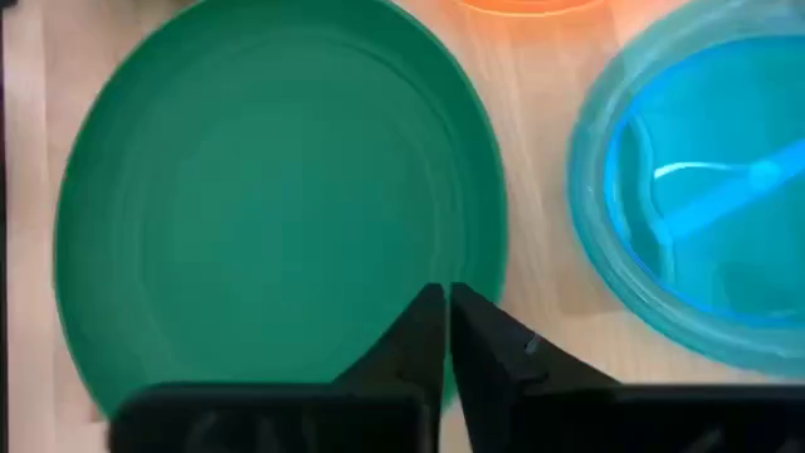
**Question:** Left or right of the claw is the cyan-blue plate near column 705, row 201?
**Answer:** With respect to the fingers, the cyan-blue plate near column 705, row 201 is located on the right.

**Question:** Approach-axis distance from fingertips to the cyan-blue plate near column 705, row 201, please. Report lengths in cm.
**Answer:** The forward distance from the fingertips along the gripper's pointing direction to the cyan-blue plate near column 705, row 201 is 7.1 cm.

